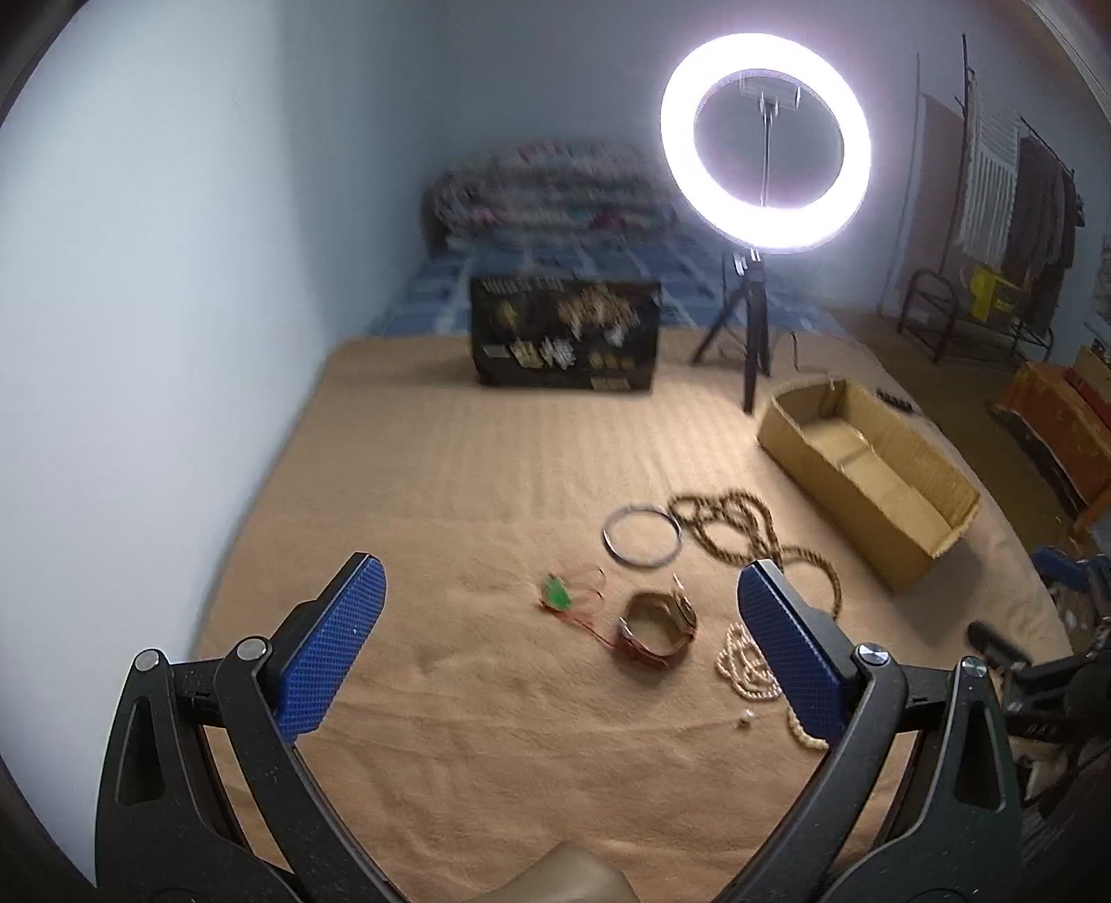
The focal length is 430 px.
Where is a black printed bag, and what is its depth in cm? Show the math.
Location: (564, 333)
Opposite edges: (469, 329), (658, 338)
Apparent size = √((658 - 469)² + (338 - 329)²) = 189 px
Actual size ≈ 23.3 cm
Distance from the camera = focal length × actual size / apparent size = 430 × 23.3 / 189 = 53.0 cm
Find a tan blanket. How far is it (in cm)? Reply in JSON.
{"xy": [443, 486], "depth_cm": 41.3}
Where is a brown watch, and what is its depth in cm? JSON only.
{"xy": [657, 628], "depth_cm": 29.7}
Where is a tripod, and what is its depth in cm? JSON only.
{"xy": [763, 149], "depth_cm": 36.0}
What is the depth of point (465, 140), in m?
1.272
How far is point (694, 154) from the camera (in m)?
0.376
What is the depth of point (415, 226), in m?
0.979
